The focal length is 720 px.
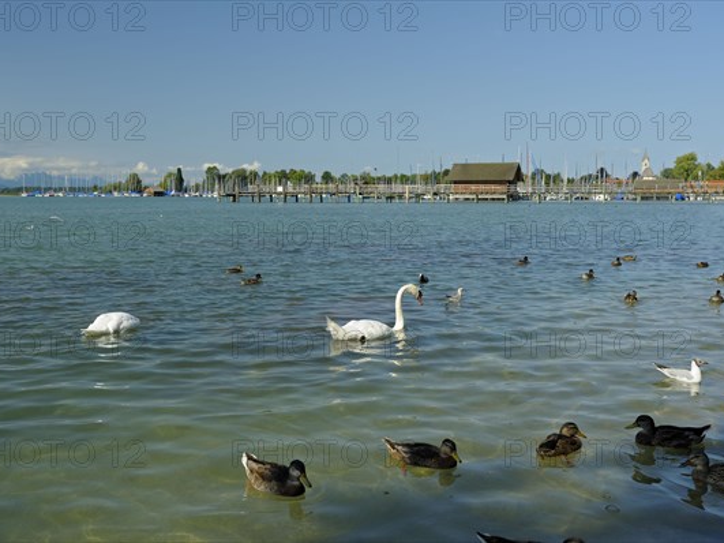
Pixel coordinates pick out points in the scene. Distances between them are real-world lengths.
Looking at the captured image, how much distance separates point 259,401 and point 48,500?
374 cm

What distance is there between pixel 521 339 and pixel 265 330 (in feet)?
18.8

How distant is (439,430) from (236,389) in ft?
11.8

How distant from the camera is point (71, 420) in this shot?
398 inches

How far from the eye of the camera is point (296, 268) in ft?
98.6

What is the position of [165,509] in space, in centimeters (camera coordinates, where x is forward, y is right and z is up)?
(744, -204, -247)

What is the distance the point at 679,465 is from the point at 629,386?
3.26 meters

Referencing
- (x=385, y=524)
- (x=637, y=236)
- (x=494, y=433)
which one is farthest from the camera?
(x=637, y=236)

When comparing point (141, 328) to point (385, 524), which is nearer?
point (385, 524)

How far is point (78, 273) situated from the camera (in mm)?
27208

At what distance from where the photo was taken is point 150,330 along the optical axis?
16.1m

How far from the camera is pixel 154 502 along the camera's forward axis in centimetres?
760

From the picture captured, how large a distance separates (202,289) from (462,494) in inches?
655

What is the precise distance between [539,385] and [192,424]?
5564 millimetres

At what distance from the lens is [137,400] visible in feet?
36.0

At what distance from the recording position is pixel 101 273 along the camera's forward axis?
27204 millimetres

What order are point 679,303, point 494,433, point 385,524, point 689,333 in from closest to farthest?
point 385,524 → point 494,433 → point 689,333 → point 679,303

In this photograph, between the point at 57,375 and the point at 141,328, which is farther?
the point at 141,328

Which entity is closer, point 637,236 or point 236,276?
point 236,276

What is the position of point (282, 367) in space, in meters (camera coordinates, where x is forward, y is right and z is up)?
(12.92, -1.43, -1.73)

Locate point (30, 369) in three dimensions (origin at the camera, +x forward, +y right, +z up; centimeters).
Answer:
(1267, -585, -172)

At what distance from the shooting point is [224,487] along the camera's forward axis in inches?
314

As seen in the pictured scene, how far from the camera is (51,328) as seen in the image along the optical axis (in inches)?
642
